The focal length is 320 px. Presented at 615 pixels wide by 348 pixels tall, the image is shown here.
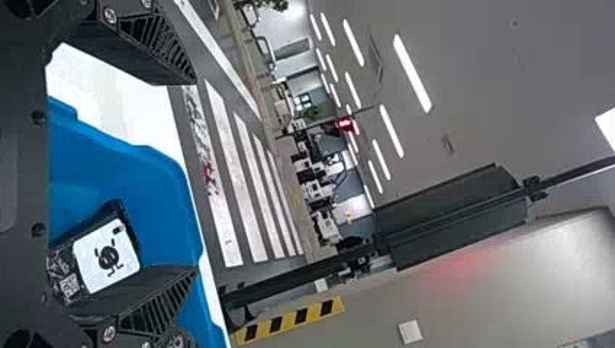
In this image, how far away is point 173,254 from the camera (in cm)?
36.1

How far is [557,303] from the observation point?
2.003 m

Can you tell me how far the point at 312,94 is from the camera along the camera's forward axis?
8.596 metres

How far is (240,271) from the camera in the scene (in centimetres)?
275.8

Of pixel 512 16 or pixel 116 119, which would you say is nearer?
pixel 116 119

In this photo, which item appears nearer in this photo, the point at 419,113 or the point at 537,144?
the point at 537,144

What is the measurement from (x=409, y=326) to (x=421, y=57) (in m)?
3.352

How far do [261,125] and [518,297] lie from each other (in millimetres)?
5625

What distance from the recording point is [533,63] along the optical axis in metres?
2.321

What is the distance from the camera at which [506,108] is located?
2.781 metres

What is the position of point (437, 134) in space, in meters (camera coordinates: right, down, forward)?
(1.793, -0.553, 4.512)

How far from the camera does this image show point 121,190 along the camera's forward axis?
35.8 centimetres

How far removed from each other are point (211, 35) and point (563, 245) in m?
5.006

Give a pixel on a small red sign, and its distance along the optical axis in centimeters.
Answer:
(344, 125), 746.9 centimeters

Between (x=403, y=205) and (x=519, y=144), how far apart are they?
1.840 meters

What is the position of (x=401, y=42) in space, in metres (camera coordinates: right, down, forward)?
(1.295, -1.901, 4.586)

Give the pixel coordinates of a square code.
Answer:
(68, 284)

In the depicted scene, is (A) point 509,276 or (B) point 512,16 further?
(B) point 512,16

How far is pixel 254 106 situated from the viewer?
6.725 m
